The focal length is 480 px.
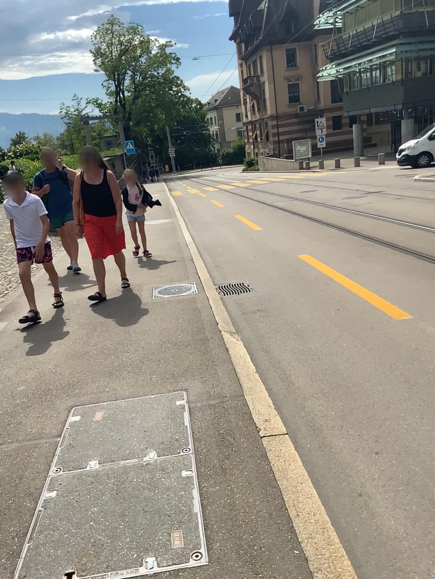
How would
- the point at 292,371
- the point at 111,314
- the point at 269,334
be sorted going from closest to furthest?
the point at 292,371 → the point at 269,334 → the point at 111,314

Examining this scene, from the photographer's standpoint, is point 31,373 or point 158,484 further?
point 31,373

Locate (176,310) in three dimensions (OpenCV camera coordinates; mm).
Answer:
(-393, 265, 4762)

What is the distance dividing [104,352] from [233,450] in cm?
172

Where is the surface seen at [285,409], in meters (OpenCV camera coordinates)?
(0.42, 0.77, 2.92)

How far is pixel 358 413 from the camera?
278 centimetres

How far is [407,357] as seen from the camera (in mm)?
3369

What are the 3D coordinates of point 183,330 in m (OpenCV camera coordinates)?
(-0.29, 0.41, 4.20)

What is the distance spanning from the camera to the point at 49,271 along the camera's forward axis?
4590 mm

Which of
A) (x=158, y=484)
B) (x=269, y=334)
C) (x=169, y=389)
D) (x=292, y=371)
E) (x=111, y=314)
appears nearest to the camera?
(x=158, y=484)

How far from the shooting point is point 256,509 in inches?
79.4

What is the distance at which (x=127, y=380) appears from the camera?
11.0ft

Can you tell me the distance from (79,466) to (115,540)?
0.61 metres

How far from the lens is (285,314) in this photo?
4.51m

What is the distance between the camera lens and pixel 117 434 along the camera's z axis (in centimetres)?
269

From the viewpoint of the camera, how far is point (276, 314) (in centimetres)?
452

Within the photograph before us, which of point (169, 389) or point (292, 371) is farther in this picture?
point (292, 371)

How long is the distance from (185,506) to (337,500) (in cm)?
67

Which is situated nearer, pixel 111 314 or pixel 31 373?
pixel 31 373

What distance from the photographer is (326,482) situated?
7.41 feet

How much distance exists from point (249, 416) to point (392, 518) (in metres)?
0.94

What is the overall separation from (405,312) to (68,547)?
131 inches

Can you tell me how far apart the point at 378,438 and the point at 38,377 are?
2335mm
